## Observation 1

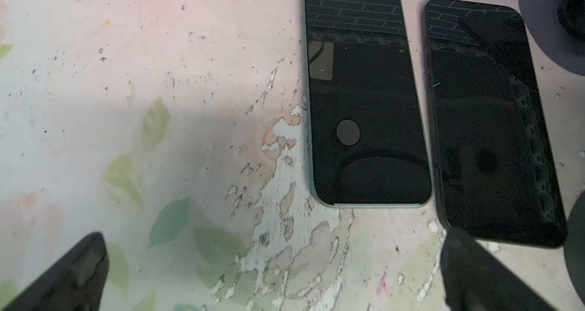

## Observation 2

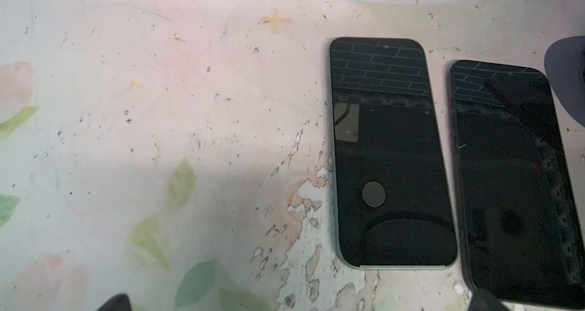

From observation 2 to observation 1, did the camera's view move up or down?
down
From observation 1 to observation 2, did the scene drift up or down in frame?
down
